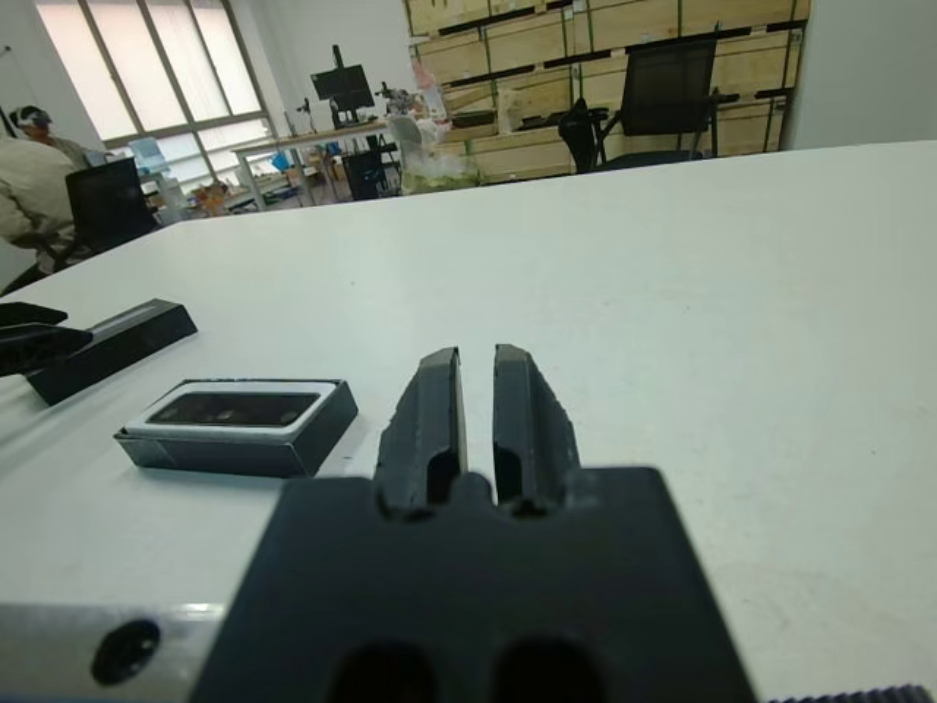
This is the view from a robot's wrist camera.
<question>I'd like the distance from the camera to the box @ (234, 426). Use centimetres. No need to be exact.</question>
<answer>20 centimetres.</answer>
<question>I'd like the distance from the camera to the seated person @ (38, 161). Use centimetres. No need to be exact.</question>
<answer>184 centimetres.</answer>
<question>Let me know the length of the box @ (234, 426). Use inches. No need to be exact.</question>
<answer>4 inches.</answer>
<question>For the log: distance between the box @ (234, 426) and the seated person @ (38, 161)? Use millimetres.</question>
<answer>2659 millimetres.</answer>
